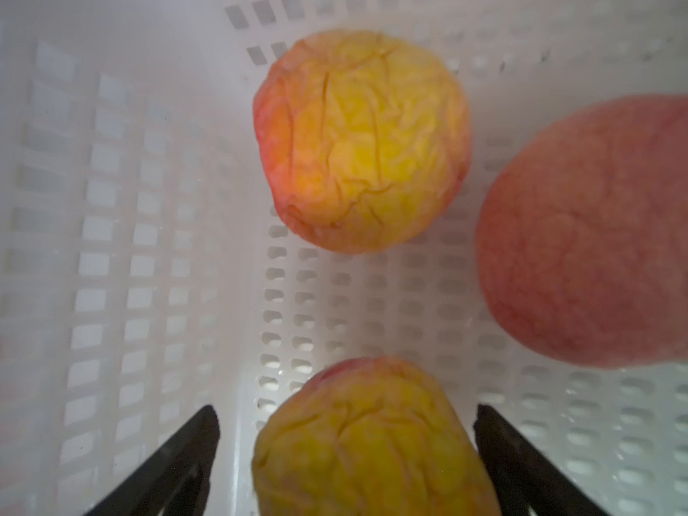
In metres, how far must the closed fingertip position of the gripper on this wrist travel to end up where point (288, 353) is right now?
0.048

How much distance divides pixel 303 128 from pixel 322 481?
0.254 ft

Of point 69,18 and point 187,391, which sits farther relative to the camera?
point 187,391

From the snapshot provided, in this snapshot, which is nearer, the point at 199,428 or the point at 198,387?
the point at 199,428

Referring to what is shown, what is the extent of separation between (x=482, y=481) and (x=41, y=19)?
15.4cm

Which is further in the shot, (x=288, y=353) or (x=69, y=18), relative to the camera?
(x=288, y=353)

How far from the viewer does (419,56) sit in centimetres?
7.2

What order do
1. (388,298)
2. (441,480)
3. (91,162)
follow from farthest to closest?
(388,298), (91,162), (441,480)

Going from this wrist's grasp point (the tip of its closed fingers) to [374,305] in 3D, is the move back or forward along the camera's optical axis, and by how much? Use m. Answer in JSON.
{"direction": "forward", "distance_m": 0.031}

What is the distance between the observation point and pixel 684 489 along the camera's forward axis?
0.321 feet

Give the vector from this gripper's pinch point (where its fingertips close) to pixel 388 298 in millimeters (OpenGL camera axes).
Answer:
(19, 34, -29)

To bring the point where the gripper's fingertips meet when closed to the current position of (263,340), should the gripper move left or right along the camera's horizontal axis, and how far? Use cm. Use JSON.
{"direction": "left", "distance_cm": 3.9}

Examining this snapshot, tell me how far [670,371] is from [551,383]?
0.037 meters

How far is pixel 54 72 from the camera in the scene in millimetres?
76

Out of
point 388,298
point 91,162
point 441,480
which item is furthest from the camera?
point 388,298

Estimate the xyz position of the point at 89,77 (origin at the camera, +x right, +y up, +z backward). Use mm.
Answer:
(-73, 48, -82)

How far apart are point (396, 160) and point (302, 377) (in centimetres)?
10.1

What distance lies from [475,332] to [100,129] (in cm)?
14.4

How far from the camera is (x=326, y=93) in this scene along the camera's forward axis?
0.227 feet

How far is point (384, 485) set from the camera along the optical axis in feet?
0.207

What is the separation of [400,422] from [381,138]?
6.3cm

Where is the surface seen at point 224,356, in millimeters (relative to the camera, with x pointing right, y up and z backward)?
(-59, -45, -143)

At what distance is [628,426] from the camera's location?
0.103 metres

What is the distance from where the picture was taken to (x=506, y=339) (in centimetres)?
11.4

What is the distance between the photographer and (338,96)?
69mm

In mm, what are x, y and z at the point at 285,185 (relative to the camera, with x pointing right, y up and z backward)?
(-16, 19, -80)

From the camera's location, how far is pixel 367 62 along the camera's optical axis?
69 millimetres
